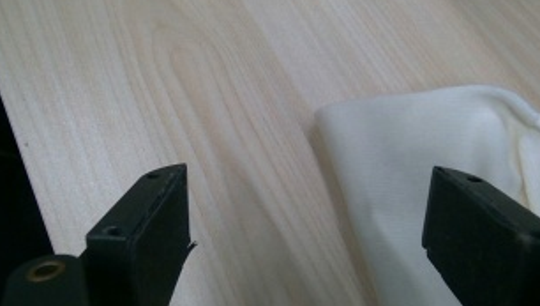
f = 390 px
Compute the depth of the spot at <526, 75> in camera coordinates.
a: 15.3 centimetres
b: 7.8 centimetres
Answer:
a: 15.3 centimetres
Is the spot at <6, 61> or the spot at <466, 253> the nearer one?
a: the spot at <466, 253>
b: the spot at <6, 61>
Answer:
a: the spot at <466, 253>
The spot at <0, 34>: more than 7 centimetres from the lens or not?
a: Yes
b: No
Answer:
a: Yes
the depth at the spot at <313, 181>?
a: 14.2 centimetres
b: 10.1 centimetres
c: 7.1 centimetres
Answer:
a: 14.2 centimetres
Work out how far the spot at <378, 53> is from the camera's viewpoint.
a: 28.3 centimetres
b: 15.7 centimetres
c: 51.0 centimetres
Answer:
b: 15.7 centimetres
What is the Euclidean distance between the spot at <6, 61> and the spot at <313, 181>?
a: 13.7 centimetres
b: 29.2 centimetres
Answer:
a: 13.7 centimetres
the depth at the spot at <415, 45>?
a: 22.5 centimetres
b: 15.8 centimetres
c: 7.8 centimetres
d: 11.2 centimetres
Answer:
b: 15.8 centimetres
